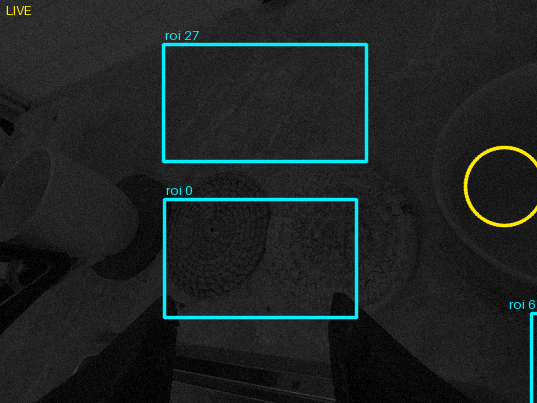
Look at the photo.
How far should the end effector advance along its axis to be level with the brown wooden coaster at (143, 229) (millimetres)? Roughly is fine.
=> 220
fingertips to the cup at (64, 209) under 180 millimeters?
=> No.
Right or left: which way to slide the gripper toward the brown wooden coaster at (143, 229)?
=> left
